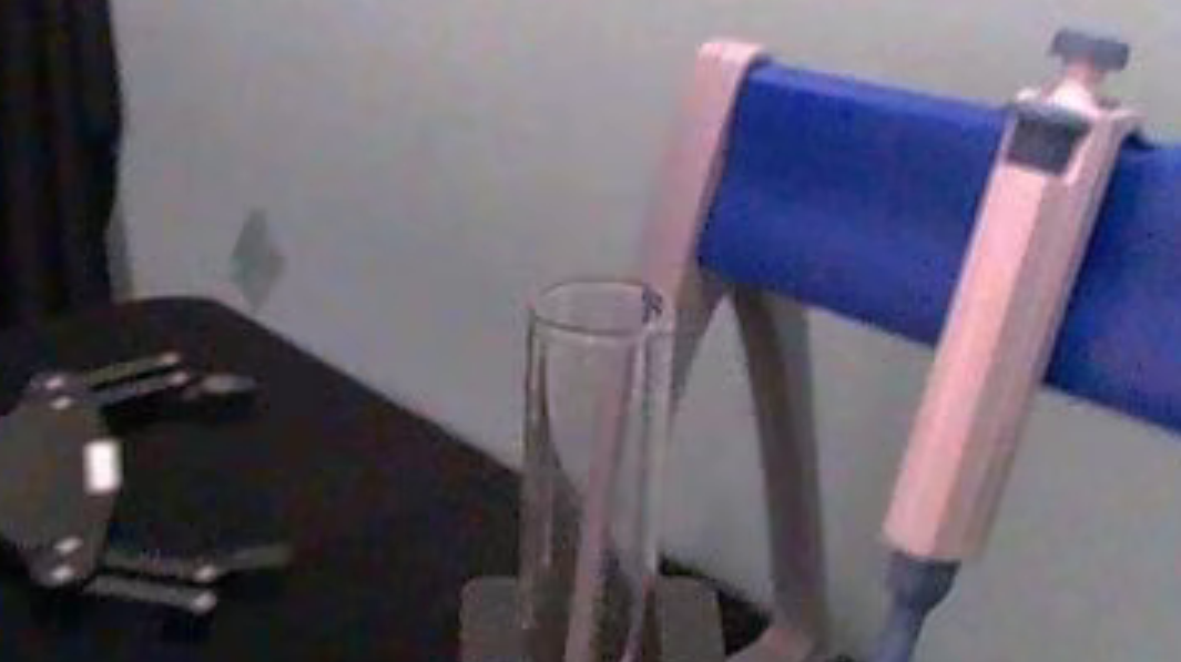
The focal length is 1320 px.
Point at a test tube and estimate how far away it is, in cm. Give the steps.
Position in the image: (597, 337)
Opposite edges: (520, 577), (653, 581)
Size in the image = √((653 - 520)² + (581 - 577)²) = 133 px
True size ≈ 1.4 cm
Distance from the camera = focal length × true size / size in the image = 1320 × 1.4 / 133 = 13.9 cm
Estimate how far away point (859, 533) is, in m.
0.550
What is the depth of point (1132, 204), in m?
0.326
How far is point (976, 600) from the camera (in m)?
0.513
